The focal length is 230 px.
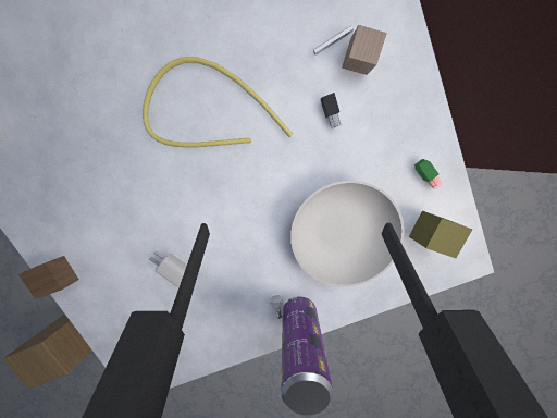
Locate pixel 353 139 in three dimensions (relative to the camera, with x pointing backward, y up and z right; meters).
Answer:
(-0.298, 0.090, 0.097)

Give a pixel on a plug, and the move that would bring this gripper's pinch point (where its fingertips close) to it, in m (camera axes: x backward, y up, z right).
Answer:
(331, 109), offset (-0.145, 0.133, 0.054)

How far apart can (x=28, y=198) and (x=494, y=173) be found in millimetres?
1614

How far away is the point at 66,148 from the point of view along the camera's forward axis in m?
0.311

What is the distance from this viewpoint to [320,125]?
0.967 feet

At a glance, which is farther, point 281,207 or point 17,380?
point 17,380

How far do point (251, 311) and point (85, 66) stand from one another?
403mm

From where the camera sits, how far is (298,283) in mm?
348

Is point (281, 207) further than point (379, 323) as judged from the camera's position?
No

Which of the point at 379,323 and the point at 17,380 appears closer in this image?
the point at 379,323

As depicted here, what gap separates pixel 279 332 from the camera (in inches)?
14.52

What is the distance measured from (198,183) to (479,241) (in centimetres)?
40.5

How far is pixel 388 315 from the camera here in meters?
1.300

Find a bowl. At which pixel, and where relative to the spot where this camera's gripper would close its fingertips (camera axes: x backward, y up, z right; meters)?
[345, 233], offset (-0.190, -0.023, 0.085)

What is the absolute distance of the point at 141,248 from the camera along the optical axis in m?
0.342

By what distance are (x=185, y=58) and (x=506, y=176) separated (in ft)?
4.841

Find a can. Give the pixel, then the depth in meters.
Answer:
(304, 359), 0.240 meters

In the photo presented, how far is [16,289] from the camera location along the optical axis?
132.9 centimetres

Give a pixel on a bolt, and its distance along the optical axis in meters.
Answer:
(276,302), 0.336 meters

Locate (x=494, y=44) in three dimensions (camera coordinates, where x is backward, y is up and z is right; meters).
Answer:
(-0.525, 0.380, 0.498)

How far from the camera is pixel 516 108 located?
539 mm

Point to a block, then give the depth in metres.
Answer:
(363, 50), 0.246 metres
